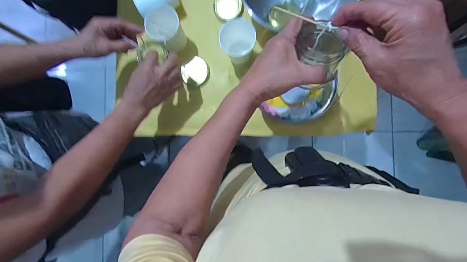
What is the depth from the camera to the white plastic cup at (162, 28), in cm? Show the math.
Edges: (159, 6), (177, 52)
True span across the view ≈ 10.9 cm
Span in pixels = √((177 − 159)² + (52 − 6)²) = 49 px
Focal length ≈ 220 px
Distance = focal length × true span ÷ span in pixels = 220 × 10.9 ÷ 49 = 48.9 cm
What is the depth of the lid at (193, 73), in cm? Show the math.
Edges: (183, 80), (207, 63)
True span across the view ≈ 7.0 cm
Span in pixels = √((207 − 183)² + (80 − 63)²) = 29 px
Distance = focal length × true span ÷ span in pixels = 220 × 7.0 ÷ 29 = 53.1 cm
